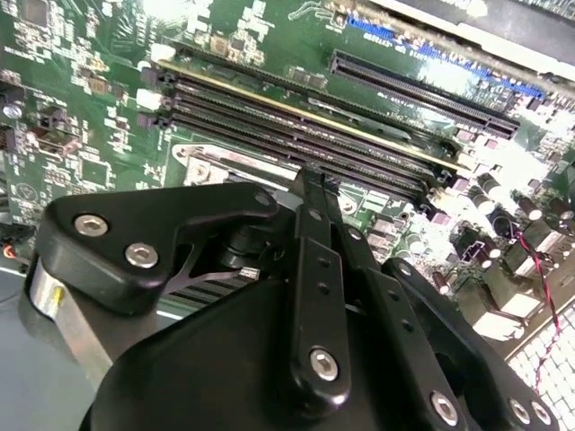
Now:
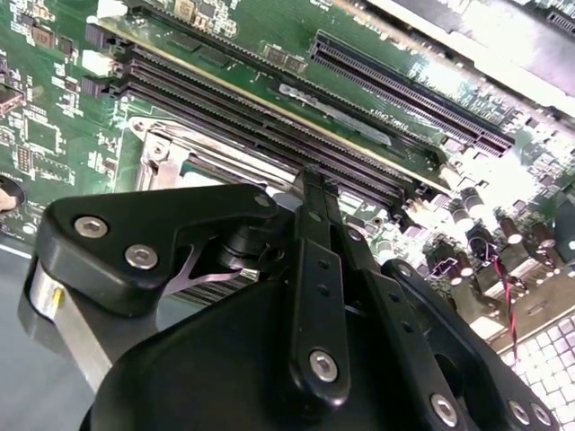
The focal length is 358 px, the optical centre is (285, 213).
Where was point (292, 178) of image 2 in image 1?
hidden
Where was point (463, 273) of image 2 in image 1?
[491, 255]
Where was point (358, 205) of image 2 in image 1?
[384, 202]
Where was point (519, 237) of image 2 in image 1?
[539, 213]
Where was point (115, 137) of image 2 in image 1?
[159, 166]
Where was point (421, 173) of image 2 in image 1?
[442, 159]
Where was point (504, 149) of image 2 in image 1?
[511, 131]
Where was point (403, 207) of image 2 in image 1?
[428, 197]
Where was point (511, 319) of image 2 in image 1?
[546, 292]
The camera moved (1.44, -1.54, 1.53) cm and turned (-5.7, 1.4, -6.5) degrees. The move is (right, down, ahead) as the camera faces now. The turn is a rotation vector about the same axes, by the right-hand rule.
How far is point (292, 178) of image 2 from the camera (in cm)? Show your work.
Match in image 1: hidden, so can't triangulate
Depth by eye ≈ 17.1 cm
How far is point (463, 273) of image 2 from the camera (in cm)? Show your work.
Match in image 1: (491, 255)
Lens distortion: small
Without the rotation = (491, 255) rotated by (5.7, -1.4, 6.5) degrees = (474, 241)
Parallax in y = 241 − 273 = -32 px
Pixels from centre = 241 − 213 = 28 px
Depth = (focal length × move down − pixels from centre × move ahead) / parallax = (358 × (-1.54) − 28 × 1.53) / (-32) = (-551.32 − 42.84) / (-32) = -594.16 / (-32) = 18.6 cm
